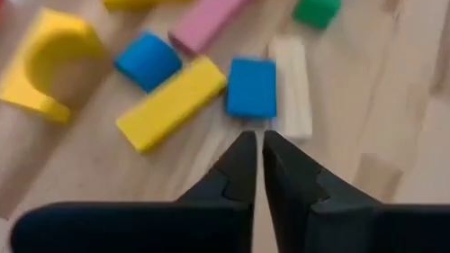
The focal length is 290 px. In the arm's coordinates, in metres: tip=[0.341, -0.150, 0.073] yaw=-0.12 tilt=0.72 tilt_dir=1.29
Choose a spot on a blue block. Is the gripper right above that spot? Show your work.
Blue block: pixel (148, 61)
Where the gripper would land: (232, 170)
Offset right in the image ~ -0.057 m
Offset up in the image ~ 0.065 m
Image right, in the arm's axes = (cos(yaw), sin(yaw)) = (cos(-0.12), sin(-0.12)) = (0.993, -0.120)
Image up, in the arm's axes = (-sin(yaw), cos(yaw)) = (0.120, 0.993)
Move = offset right * image right + offset up * image up = -0.057 * (0.993, -0.120) + 0.065 * (0.120, 0.993) = (-0.049, 0.071) m
Goal = tip + move = (0.341, -0.150) + (-0.049, 0.071) = (0.292, -0.079) m
Length of the move = sqrt((-0.049)**2 + 0.071**2) = 0.086 m
Lined up (within 0.02 m)? 0.086 >= 0.02, so no
